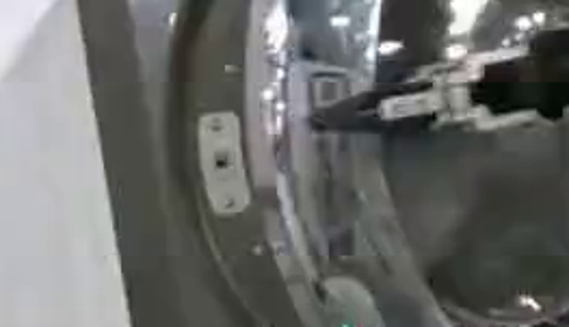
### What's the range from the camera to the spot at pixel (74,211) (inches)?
about 51.0 inches

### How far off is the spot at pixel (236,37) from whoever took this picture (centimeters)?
about 59.3 centimeters

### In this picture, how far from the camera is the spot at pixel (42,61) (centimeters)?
about 128.6 centimeters

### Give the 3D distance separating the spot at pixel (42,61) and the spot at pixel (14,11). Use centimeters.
about 9.3 centimeters

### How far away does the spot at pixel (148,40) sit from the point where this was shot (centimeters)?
about 58.2 centimeters

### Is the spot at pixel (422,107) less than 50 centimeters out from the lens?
yes

